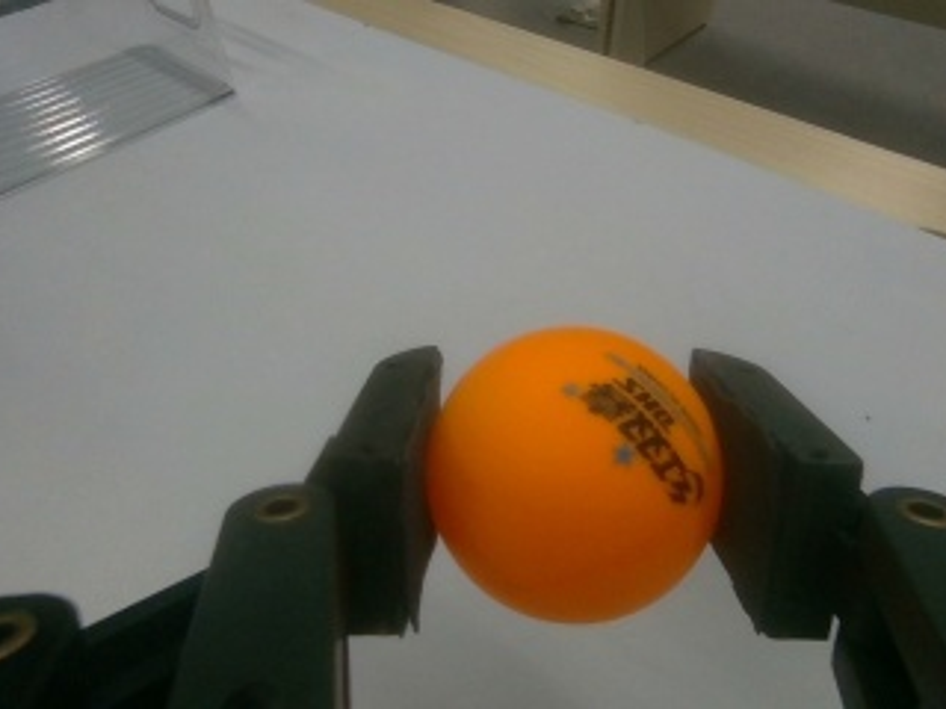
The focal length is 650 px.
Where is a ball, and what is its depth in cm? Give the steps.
Position in the image: (572, 444)
Opposite edges: (573, 329), (573, 621)
Span in pixels = 621 - 329 = 292 px
True span ~ 3.5 cm
Distance from the camera = focal length * true span / span in pixels = 650 * 3.5 / 292 = 7.8 cm
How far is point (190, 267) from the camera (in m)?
0.254
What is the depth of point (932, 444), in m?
0.201
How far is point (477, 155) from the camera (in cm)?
30.9
